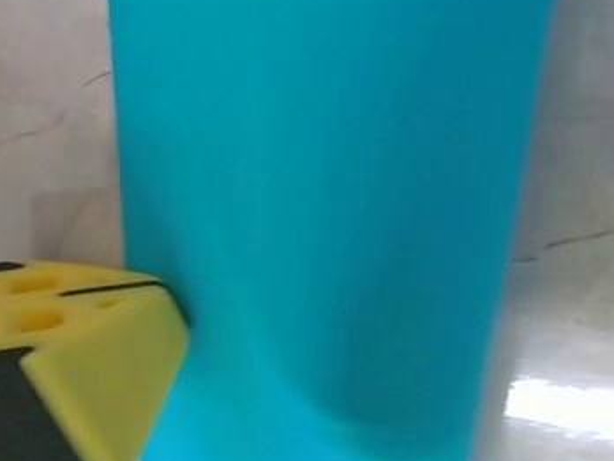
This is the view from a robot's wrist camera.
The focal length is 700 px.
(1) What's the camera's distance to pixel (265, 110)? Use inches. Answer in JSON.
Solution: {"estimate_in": 5.0}
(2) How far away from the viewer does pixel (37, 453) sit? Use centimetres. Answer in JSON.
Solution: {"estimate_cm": 11.7}
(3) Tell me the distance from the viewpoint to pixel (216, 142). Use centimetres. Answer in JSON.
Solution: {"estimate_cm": 13.3}
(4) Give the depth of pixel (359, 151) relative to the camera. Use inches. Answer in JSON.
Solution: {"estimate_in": 4.7}
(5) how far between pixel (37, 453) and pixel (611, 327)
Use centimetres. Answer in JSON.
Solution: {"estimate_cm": 9.8}
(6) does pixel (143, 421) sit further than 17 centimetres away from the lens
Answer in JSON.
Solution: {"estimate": false}
